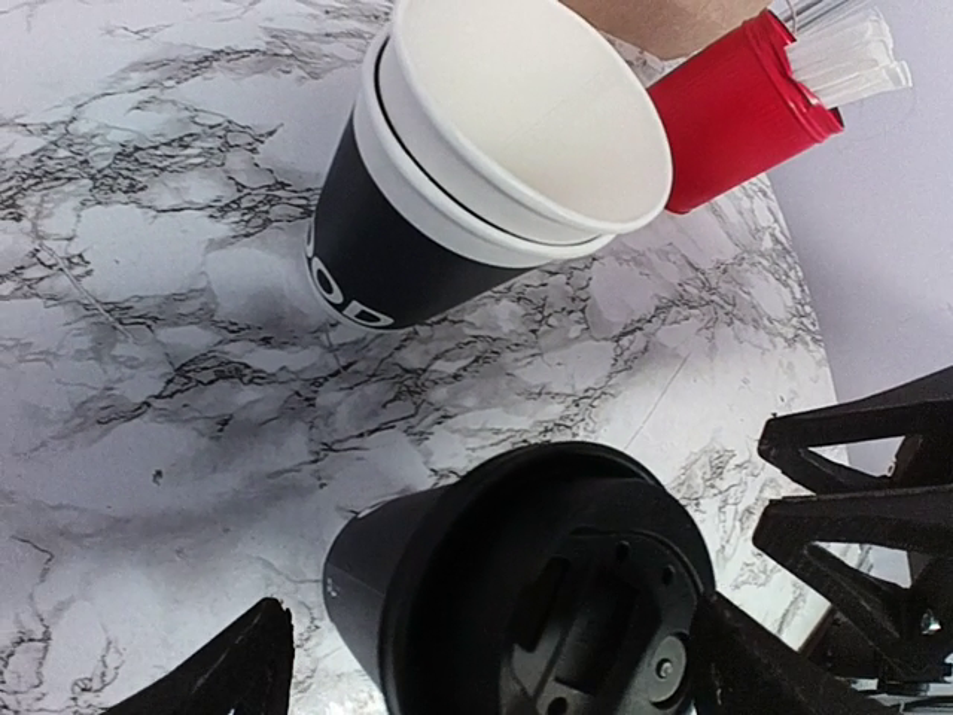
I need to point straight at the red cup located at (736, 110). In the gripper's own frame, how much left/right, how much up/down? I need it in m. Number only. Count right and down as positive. +0.165, -0.127
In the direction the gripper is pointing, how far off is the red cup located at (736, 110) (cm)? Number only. 26.1
